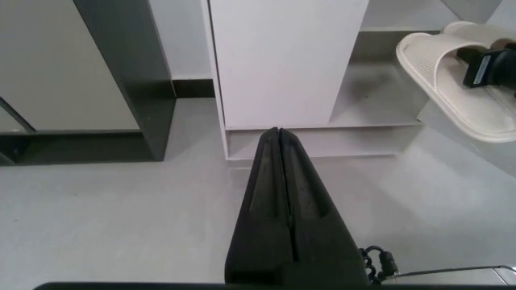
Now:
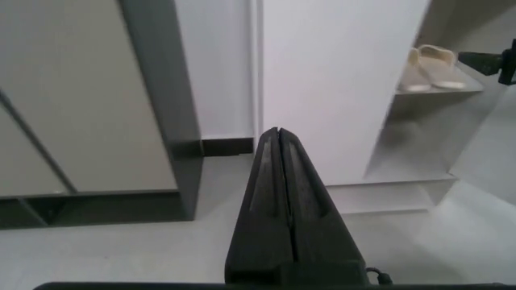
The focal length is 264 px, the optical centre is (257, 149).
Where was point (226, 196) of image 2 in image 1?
[197, 138]
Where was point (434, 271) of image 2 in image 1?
[389, 211]
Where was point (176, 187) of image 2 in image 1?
[138, 127]
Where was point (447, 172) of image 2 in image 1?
[415, 118]
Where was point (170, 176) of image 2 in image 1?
[131, 118]
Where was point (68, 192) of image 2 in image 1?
[26, 131]
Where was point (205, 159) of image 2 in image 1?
[177, 100]
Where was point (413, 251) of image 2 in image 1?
[372, 193]
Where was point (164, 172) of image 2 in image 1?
[124, 114]
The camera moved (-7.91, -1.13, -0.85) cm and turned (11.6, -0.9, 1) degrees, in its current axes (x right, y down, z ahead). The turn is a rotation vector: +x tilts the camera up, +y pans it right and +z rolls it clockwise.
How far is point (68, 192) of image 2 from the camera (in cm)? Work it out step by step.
Same point in image 1: (26, 131)
Lens distortion: small
Corrected for the turn = (26, 131) rotated by (-11.6, 0.9, -1) degrees = (32, 189)
Parallax in x = 32 − 68 = -36 px
Pixels from centre = 32 − 257 = -225 px
Depth = (focal length × move right − pixels from centre × move ahead) ÷ parallax = (264 × (-7.91) − (-225) × (-0.85)) ÷ (-36) = (-2088.24 − 191.25) ÷ (-36) = -2279.49 ÷ (-36) = 63.3 cm
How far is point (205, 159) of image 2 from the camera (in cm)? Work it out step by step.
Same point in image 1: (177, 100)
Lens distortion: small
Corrected for the turn = (177, 100) rotated by (-11.6, 0.9, -1) degrees = (182, 155)
Parallax in x = 182 − 205 = -23 px
Pixels from centre = 182 − 257 = -75 px
Depth = (focal length × move right − pixels from centre × move ahead) ÷ parallax = (264 × (-7.91) − (-75) × (-0.85)) ÷ (-23) = (-2088.24 − 63.75) ÷ (-23) = -2151.99 ÷ (-23) = 93.6 cm
